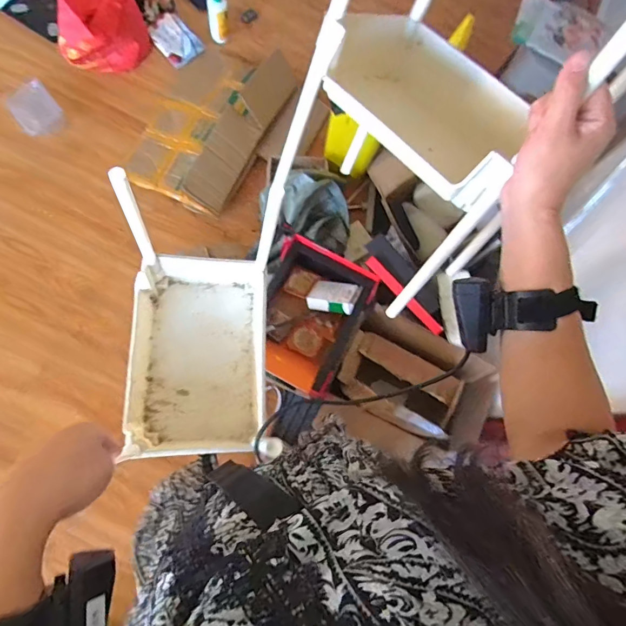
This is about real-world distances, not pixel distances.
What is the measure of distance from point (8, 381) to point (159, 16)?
62.70 inches

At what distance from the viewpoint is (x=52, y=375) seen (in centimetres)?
136.5

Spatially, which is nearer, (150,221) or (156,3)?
(150,221)

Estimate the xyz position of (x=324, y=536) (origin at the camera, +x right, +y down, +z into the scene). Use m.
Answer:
(0.007, 0.125, 0.234)

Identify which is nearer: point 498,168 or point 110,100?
point 498,168

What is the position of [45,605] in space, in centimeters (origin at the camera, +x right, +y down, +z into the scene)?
(-16.6, 18.2, 25.9)

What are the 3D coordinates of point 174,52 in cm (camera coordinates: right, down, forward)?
(-57.4, -108.0, 172.7)

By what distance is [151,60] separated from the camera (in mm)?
1783

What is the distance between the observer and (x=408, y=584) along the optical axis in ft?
0.653

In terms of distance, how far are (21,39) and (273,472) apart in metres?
2.144

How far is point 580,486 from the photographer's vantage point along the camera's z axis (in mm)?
205

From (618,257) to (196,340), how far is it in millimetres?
1320

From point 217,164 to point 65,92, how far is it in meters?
0.710

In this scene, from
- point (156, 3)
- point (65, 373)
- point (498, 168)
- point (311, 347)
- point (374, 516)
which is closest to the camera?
point (374, 516)

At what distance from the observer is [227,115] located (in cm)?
147.6

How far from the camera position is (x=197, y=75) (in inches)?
73.35

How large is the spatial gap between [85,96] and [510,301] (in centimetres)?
182.1

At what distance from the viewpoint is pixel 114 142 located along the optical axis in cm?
159.0

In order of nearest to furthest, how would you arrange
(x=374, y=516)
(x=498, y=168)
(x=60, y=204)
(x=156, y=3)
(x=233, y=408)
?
(x=374, y=516) < (x=498, y=168) < (x=233, y=408) < (x=60, y=204) < (x=156, y=3)

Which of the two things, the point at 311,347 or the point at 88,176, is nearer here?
the point at 311,347

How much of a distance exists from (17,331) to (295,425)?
3.177 feet

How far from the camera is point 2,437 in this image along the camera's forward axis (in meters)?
1.291

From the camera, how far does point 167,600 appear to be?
321mm
